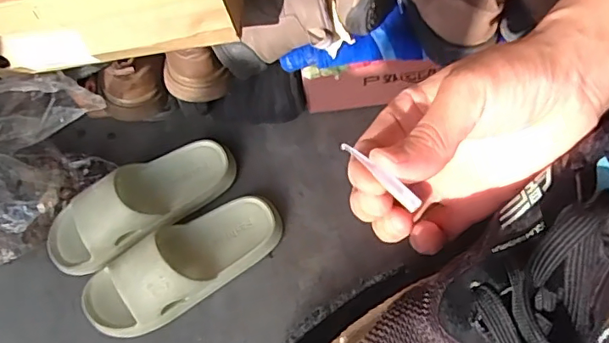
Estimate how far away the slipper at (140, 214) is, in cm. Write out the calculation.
Edges: (48, 254), (226, 148)
Real span parallel to the image plane ~ 27.1 cm
Apparent span = sqrt((226 - 48)**2 + (254 - 148)**2) = 207 px
Focal length ~ 540 px
Depth = focal length * real span / apparent span = 540 * 27.1 / 207 = 70.7 cm
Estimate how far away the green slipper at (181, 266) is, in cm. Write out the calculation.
Edges: (92, 325), (271, 203)
Real span parallel to the image plane ~ 27.1 cm
Apparent span = sqrt((271 - 92)**2 + (325 - 203)**2) = 217 px
Depth = focal length * real span / apparent span = 540 * 27.1 / 217 = 67.4 cm
